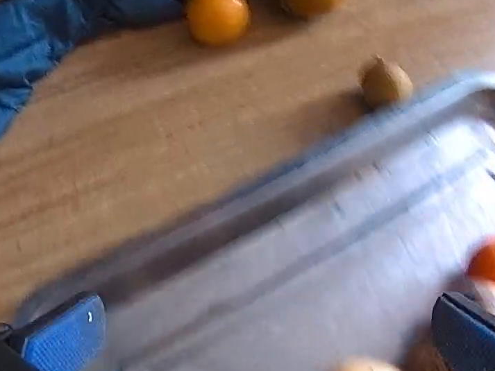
- If the small brown kiwi-like fruit at pixel (385, 84) is the target, which direction of camera turn would correct the aim, left or right?
A) left
B) right
- B
- Suppose a robot drags the small brown kiwi-like fruit at pixel (385, 84) a little to the left. Relative to the image, is that toward the centre or away from the centre?
A) toward the centre
B) away from the centre
- A
